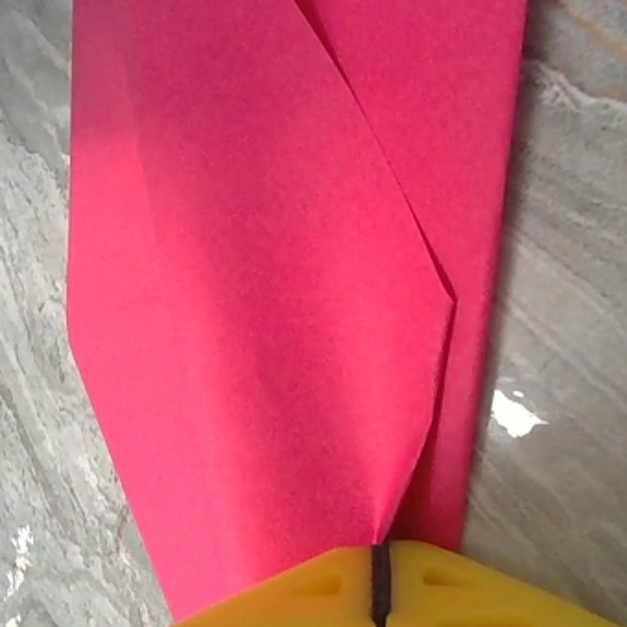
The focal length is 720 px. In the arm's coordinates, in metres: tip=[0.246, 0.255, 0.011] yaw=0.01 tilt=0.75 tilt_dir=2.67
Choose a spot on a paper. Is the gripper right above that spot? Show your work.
Paper: pixel (295, 35)
Going straight down, the gripper lands at: (398, 572)
Gap right in the image ≈ -0.010 m
Gap up in the image ≈ 0.070 m
Image right, in the arm's axes = (cos(yaw), sin(yaw)) = (cos(0.01), sin(0.01)) = (1.000, 0.010)
Image up, in the arm's axes = (-sin(yaw), cos(yaw)) = (-0.010, 1.000)
Move = gap right × image right + gap up × image up = -0.010 × (1.000, 0.010) + 0.070 × (-0.010, 1.000) = (-0.011, 0.070) m
Target = tip + move = (0.246, 0.255) + (-0.011, 0.070) = (0.235, 0.325) m
Length of the move = √((-0.011)² + 0.070²) = 0.071 m
Lined up (within 0.02 m)? 0.071 ≥ 0.02, so no
